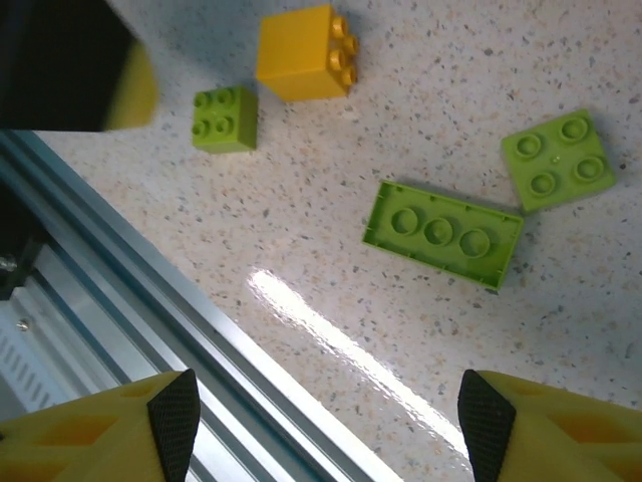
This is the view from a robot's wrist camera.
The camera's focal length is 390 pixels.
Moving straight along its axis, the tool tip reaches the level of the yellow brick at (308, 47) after 13.7 centimeters.
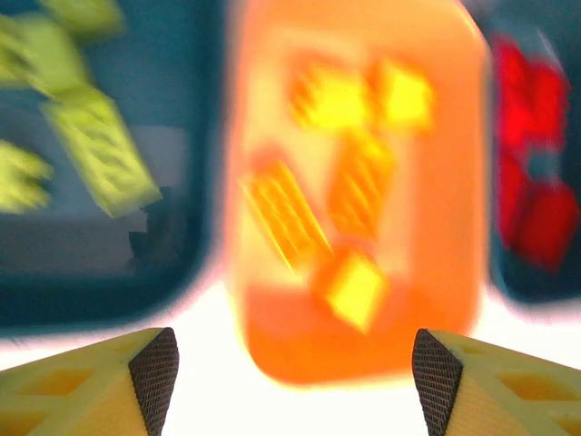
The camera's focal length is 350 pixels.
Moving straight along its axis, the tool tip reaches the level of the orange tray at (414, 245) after 17.4 centimeters.
